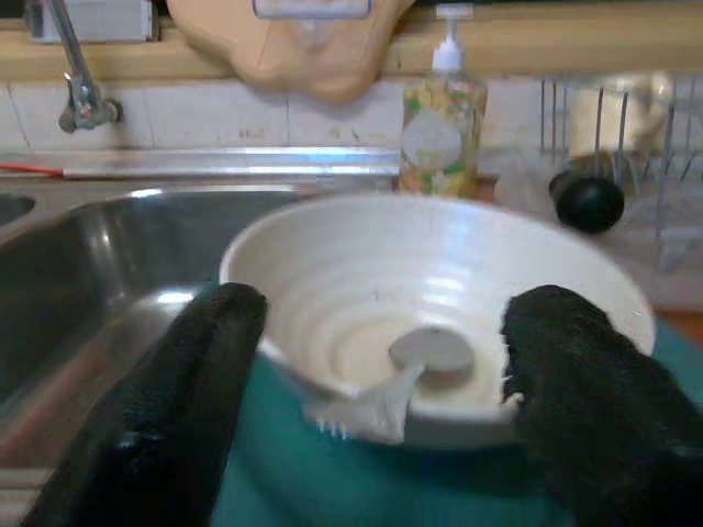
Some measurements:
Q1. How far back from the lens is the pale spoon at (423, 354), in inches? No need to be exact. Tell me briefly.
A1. The depth of the pale spoon at (423, 354) is 8in.

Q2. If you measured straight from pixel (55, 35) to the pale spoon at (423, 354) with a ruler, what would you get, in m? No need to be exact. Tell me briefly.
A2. From pixel (55, 35) to the pale spoon at (423, 354) it is 0.66m.

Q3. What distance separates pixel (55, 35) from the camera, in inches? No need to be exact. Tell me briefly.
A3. The camera is separated from pixel (55, 35) by 23in.

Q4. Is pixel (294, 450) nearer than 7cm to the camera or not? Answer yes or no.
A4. No

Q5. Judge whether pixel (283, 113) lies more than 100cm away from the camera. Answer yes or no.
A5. No

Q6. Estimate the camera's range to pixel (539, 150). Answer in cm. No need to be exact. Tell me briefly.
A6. Pixel (539, 150) is at a depth of 54cm.

